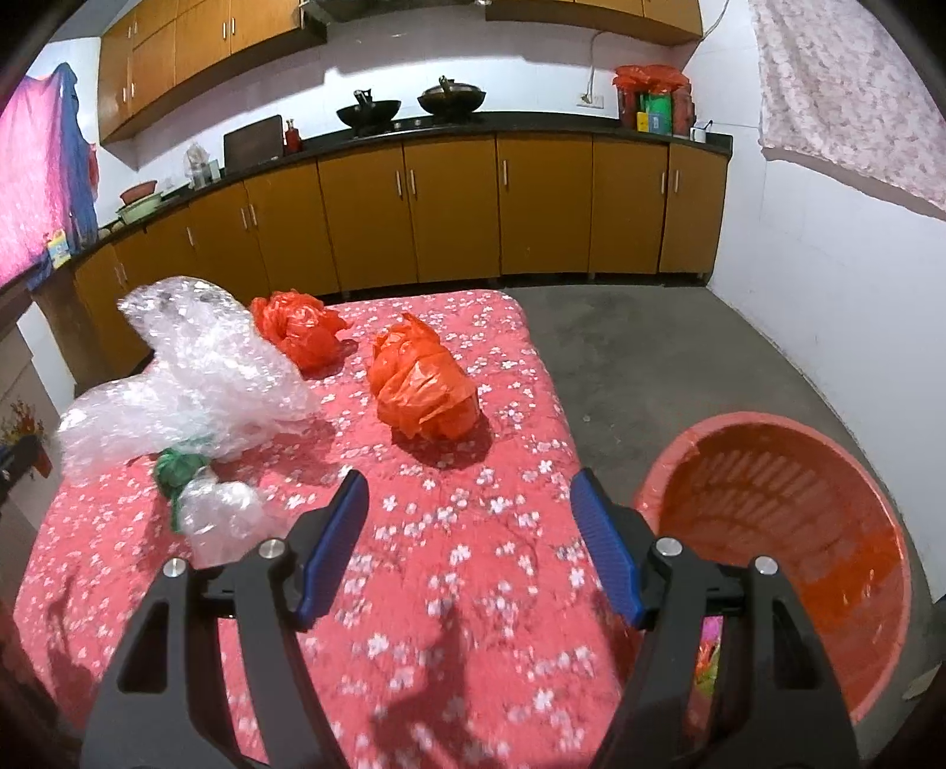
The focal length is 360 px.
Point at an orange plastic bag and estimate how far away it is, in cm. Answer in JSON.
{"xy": [425, 396], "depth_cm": 20.8}
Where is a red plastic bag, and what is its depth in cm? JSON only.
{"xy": [294, 321], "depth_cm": 30.1}
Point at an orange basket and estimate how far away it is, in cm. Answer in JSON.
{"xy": [744, 484], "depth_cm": 26.0}
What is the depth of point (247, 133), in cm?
140.7
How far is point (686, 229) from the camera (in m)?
1.42
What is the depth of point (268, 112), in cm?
137.9
